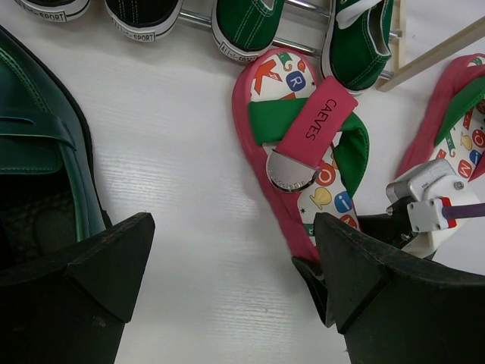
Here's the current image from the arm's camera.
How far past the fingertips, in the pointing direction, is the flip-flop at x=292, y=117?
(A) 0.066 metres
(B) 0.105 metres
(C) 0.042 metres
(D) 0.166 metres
(D)
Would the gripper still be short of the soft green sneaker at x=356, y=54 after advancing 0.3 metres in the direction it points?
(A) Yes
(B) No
(B)
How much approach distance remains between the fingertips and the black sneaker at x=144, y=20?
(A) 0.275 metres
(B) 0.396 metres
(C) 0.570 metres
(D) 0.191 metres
(D)
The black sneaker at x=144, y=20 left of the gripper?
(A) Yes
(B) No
(A)
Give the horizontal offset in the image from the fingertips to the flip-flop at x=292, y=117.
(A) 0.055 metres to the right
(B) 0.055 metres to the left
(A)
